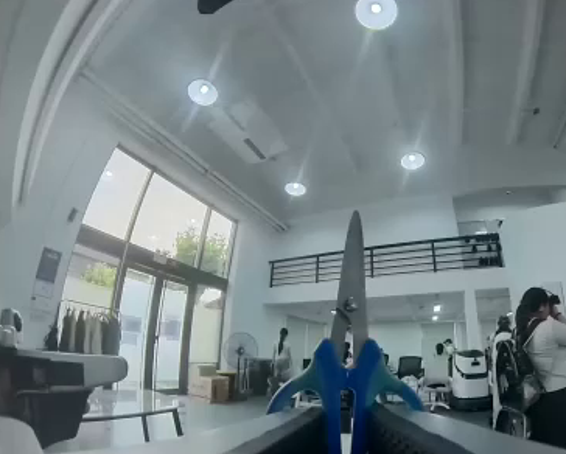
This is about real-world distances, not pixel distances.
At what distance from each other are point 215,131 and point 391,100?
367.2cm

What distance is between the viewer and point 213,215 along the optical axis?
20.443 ft

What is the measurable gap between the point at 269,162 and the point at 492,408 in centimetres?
742.1

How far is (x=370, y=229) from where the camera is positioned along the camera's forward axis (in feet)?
18.94

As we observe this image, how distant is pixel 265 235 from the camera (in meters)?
7.20

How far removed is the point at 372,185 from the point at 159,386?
689.8 cm

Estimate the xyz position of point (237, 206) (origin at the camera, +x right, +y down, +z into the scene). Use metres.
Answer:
(-1.222, -0.569, 6.613)

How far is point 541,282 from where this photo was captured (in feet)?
6.51

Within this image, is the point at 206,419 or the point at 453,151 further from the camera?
the point at 453,151

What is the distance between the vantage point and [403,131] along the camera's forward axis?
516.0cm

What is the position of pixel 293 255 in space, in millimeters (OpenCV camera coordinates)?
(274, 813, 6836)

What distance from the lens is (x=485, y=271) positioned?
3635 mm

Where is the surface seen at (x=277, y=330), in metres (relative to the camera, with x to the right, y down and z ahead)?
(-0.265, 3.009, 6.607)

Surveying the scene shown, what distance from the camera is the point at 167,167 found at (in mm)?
5300

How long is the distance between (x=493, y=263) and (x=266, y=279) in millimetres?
6010

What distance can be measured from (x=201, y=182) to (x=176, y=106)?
5.819 ft

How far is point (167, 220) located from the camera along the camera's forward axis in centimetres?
517.9

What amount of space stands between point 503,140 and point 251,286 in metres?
7.71

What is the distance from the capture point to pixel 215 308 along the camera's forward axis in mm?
5570

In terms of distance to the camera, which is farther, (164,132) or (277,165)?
(277,165)

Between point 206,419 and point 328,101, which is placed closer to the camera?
point 206,419
